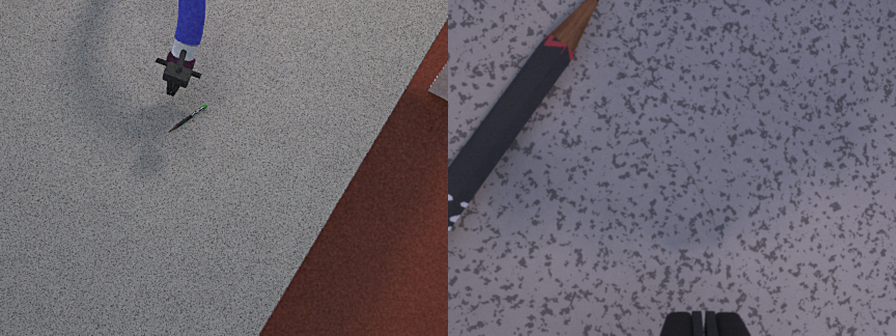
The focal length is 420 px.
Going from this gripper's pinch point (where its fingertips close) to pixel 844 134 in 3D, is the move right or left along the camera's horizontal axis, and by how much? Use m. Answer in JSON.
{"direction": "right", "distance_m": 0.049}

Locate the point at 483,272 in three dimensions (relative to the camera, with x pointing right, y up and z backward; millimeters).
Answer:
(-52, -29, -116)

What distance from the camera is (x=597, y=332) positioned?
120mm

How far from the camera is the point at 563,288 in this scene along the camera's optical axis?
0.393 feet

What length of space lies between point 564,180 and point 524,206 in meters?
0.013

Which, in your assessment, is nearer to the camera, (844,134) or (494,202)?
(494,202)

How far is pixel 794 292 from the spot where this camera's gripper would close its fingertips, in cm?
4.0

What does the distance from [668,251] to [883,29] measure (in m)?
0.106

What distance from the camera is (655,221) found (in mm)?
126

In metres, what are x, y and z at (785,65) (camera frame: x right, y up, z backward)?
(0.037, 0.033, -0.138)

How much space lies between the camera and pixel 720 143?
0.132 meters

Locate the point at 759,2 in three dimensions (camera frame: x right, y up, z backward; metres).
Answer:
(0.029, 0.054, -0.139)

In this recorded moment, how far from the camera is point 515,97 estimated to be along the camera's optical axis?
11.3 cm

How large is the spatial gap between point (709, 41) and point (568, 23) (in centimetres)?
4.4

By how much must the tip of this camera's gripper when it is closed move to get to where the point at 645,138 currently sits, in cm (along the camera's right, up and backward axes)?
(-1.6, 4.7, -2.2)

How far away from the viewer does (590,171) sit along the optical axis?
12.4cm

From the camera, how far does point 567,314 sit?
11.9 cm

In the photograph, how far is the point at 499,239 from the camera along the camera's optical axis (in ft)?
0.387

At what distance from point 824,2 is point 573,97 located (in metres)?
0.090

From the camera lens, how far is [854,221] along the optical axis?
13.7cm

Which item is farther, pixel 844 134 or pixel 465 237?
pixel 844 134

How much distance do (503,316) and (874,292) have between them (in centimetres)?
11.3
